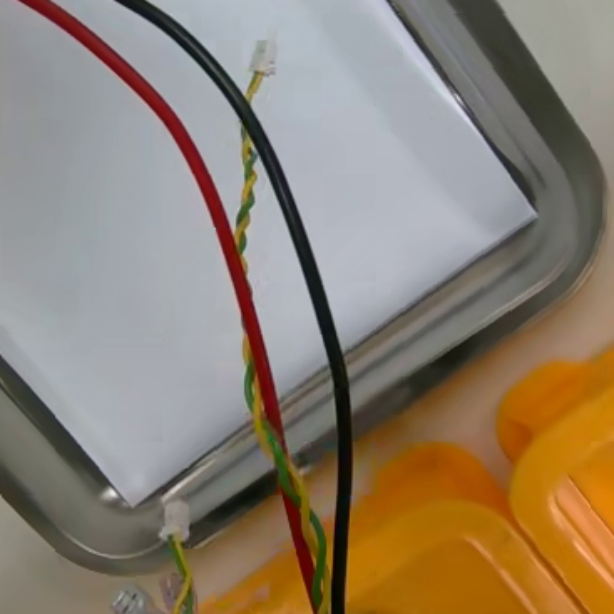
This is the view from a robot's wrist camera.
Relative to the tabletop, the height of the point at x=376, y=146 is 0 millimetres.
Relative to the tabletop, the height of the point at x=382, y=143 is 0 millimetres.
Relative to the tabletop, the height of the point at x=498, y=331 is 34 millimetres.
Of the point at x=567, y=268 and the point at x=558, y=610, the point at x=558, y=610 is higher.
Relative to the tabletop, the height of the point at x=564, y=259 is 32 millimetres.
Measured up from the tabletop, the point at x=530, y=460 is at 67 millimetres.
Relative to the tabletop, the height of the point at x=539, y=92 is 34 millimetres.
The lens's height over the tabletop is 262 millimetres.
